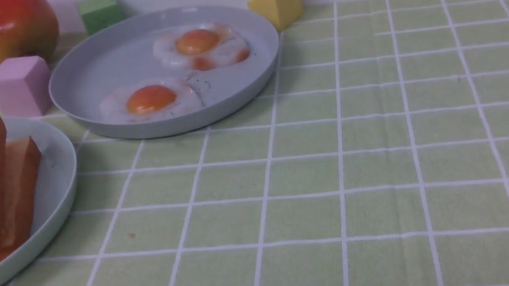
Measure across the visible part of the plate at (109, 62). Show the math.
Real size ~ 18.2 cm
Edges: (52, 98), (278, 48)
Size in pixels = sqrt((278 - 52)**2 + (98 - 48)**2) = 231 px
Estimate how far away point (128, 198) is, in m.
0.374
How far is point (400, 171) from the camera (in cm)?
35.8
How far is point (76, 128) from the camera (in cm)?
44.5
